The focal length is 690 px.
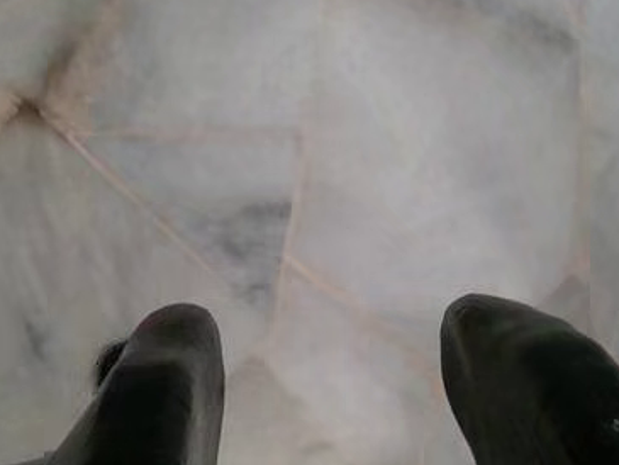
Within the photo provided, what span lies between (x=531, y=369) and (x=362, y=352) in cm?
61.5

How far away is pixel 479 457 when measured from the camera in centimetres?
8.8

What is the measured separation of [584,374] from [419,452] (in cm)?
64.8

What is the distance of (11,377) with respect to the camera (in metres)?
0.63

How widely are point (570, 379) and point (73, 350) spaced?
2.077 feet

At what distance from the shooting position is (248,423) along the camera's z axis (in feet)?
2.16

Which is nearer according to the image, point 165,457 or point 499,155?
point 165,457

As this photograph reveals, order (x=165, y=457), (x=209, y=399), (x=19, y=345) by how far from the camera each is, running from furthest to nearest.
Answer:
(x=19, y=345) > (x=209, y=399) > (x=165, y=457)

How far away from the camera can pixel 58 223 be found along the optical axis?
0.65 m

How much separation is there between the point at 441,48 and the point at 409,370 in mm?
332

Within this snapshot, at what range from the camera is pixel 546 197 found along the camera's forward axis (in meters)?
0.73

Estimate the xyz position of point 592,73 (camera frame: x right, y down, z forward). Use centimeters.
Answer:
(29.7, -16.6, 75.1)

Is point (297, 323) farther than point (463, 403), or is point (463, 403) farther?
point (297, 323)

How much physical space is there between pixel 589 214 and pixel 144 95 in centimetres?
47.6

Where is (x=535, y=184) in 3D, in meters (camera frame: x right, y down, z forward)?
(0.232, -0.049, 0.727)

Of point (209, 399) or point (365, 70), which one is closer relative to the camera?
point (209, 399)

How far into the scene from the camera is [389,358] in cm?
68.4

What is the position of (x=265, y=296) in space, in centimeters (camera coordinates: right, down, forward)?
(-4.6, 6.4, 67.1)

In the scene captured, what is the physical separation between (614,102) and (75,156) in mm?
565

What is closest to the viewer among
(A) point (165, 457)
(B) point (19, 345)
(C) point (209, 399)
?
(A) point (165, 457)

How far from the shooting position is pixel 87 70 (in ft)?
2.19

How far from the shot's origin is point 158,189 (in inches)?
26.21

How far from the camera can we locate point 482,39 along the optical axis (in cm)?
73.2
